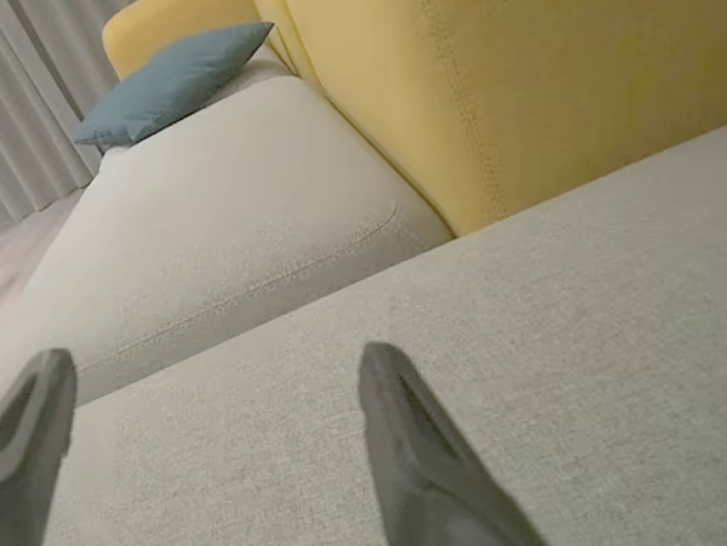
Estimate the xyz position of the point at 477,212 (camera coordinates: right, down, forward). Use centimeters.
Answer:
(9.6, -5.3, 65.9)

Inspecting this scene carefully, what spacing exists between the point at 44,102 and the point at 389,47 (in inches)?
133.77

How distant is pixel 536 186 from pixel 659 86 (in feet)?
0.360

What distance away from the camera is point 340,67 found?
41.53 inches

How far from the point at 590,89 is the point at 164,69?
1439 millimetres

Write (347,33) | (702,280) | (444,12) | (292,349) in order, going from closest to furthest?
(702,280) → (292,349) → (444,12) → (347,33)

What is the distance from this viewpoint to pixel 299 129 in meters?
1.068

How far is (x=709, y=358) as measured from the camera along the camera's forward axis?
303 millimetres

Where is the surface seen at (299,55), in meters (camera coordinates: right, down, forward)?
(-0.157, -0.520, 1.717)

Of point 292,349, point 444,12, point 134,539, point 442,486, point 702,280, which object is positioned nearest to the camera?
point 442,486

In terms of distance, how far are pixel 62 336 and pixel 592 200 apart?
51.7 cm

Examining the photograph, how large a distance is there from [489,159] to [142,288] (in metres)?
0.361

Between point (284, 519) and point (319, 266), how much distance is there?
0.387 metres

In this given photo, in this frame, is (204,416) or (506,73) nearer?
(204,416)

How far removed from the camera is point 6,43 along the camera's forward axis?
3372 millimetres

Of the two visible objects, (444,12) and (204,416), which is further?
(444,12)

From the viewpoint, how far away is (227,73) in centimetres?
175.2

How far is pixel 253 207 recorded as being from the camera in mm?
790

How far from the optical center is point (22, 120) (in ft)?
11.521

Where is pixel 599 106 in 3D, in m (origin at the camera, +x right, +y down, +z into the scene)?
(0.173, -0.125, 0.589)

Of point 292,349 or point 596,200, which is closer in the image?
point 292,349

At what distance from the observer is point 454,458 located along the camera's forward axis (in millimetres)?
90

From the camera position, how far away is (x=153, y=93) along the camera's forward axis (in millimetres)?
1693
